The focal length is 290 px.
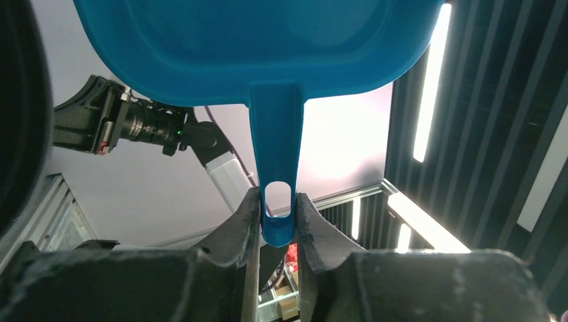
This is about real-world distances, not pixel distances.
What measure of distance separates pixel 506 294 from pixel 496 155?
2.38 metres

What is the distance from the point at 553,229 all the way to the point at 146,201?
2047 millimetres

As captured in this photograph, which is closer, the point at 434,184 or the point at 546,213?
the point at 546,213

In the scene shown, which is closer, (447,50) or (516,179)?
(516,179)

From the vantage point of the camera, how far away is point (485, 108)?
1.95 m

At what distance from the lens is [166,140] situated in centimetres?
46.6

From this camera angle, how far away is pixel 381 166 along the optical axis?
1046mm

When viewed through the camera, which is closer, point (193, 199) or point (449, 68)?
point (193, 199)

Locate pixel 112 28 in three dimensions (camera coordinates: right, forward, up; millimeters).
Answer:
(-59, 97, 45)

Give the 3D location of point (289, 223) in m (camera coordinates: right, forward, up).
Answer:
(0.002, 0.130, -0.028)

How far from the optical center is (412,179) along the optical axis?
8.754 ft

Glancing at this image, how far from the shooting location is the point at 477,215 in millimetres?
2170

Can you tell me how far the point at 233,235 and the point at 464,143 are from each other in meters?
2.38

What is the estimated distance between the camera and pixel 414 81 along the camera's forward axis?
243.5cm

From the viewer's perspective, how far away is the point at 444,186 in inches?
94.15

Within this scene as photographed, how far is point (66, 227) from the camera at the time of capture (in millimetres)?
646

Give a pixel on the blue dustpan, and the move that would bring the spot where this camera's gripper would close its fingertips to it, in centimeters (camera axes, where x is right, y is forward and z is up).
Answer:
(268, 47), offset (-0.5, -3.9, 6.2)

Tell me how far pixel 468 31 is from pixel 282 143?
7.526 feet
